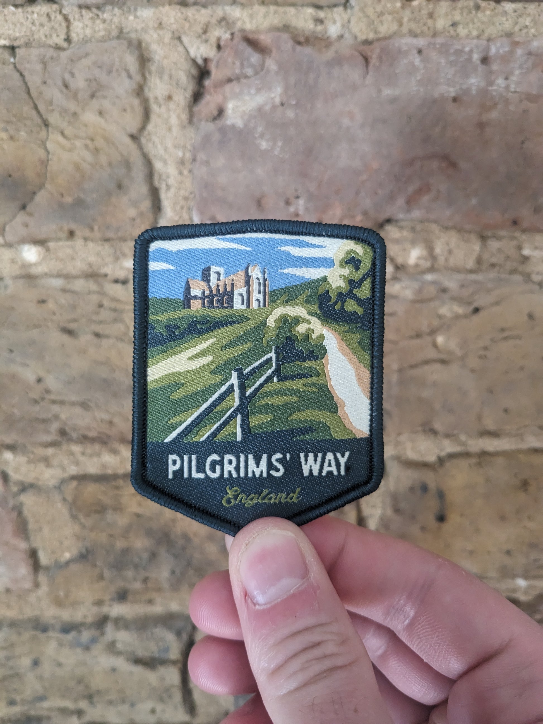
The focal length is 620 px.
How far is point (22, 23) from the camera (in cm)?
19.2
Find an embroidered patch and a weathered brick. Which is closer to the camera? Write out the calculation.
Embroidered patch: pixel (257, 368), depth ≈ 15.9 cm
Weathered brick: pixel (88, 143), depth ≈ 19.7 cm
Depths: 15.9 < 19.7
Closer to the camera: embroidered patch
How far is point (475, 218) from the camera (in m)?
0.199
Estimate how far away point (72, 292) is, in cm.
20.4
